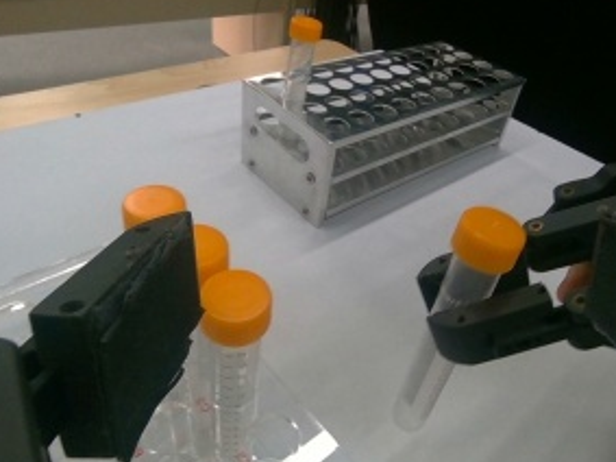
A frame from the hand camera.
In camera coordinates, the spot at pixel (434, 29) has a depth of 1271 millimeters.
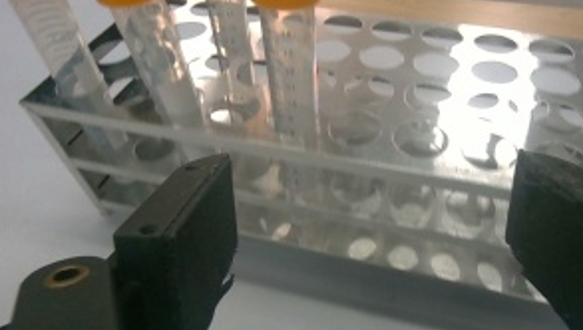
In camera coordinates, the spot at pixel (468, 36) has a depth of 192 millimeters.
